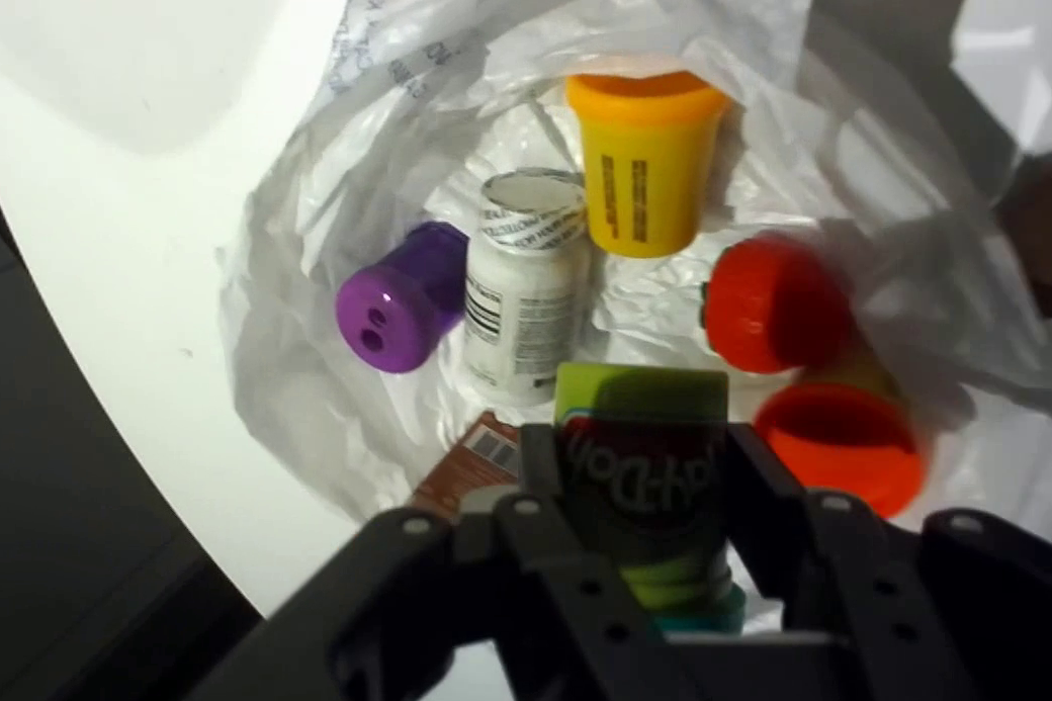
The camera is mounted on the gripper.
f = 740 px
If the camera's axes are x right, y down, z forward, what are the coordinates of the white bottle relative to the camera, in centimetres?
(0.8, -2.7, 26.7)
